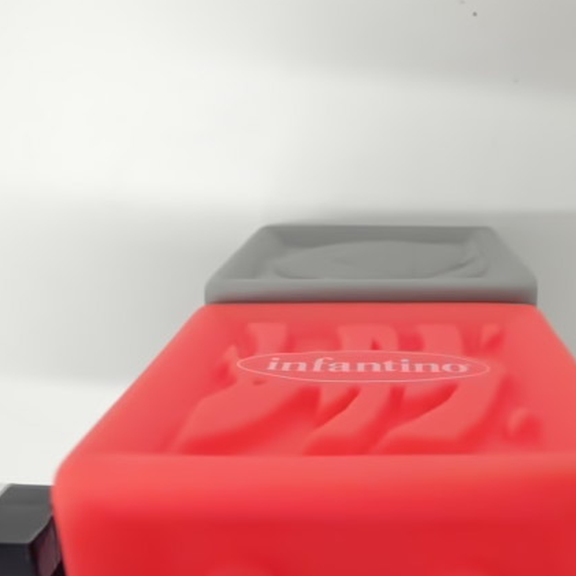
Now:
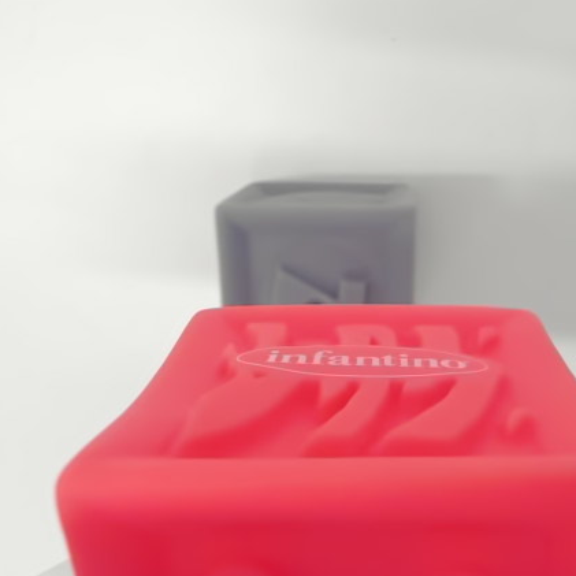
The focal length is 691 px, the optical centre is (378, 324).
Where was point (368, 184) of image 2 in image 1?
[435, 226]
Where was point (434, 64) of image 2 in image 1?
[538, 51]
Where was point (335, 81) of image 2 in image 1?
[390, 77]
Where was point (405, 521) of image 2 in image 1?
moved
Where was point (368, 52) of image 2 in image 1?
[440, 33]
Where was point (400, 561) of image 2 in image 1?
moved
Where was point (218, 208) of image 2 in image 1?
[212, 286]
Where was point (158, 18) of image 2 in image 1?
out of view
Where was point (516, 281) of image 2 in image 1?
out of view
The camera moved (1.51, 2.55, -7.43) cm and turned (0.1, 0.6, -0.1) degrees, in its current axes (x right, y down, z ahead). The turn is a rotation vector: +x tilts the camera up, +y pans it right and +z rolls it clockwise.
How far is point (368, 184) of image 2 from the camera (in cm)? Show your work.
Same point in image 1: (435, 226)
Lens distortion: small
With the camera's turn undone = (435, 226) rotated by (-0.1, -0.6, 0.1) degrees = (428, 227)
Shift in x = 428 − 368 = 60 px
Pixels from centre = 428 − 378 = 50 px
Depth = (focal length × move right − pixels from centre × move ahead) / shift = (691 × 1.51 − 50 × (-7.43)) / 60 = (1043.41 − (-371.5)) / 60 = 1414.91 / 60 = 23.6 cm
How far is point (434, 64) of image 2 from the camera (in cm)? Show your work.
Same point in image 1: (538, 51)
Lens distortion: small
With the camera's turn undone = (538, 51) rotated by (-0.1, -0.6, 0.1) degrees = (531, 53)
Shift in x = 531 − 434 = 97 px
Pixels from centre = 531 − 378 = 153 px
Depth = (focal length × move right − pixels from centre × move ahead) / shift = (691 × 1.51 − 153 × (-7.43)) / 97 = (1043.41 − (-1136.79)) / 97 = 2180.2 / 97 = 22.5 cm
